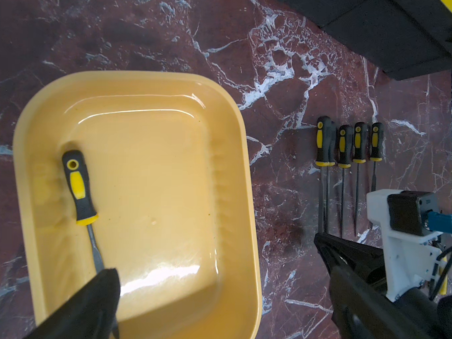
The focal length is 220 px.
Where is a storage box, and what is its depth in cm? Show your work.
Pixel: (130, 78)
Edges: (20, 213), (253, 209)
Span in the image = sqrt((253 - 20)**2 + (213 - 209)**2) = 233 px
Physical span ~ 16.7 cm
Depth = focal length * physical span / span in the image = 220 * 16.7 / 233 = 15.8 cm
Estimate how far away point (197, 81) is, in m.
0.18
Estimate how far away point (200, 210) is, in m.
0.25
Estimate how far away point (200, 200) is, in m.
0.25
